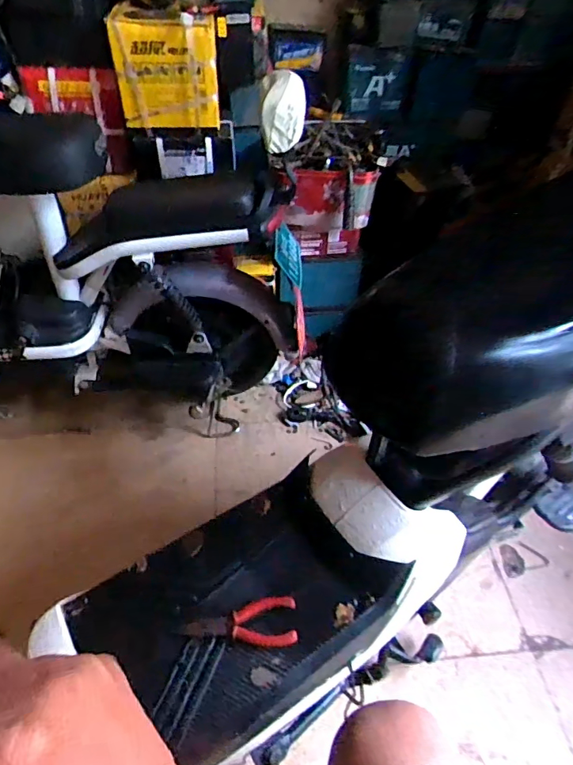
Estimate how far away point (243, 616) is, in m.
0.584
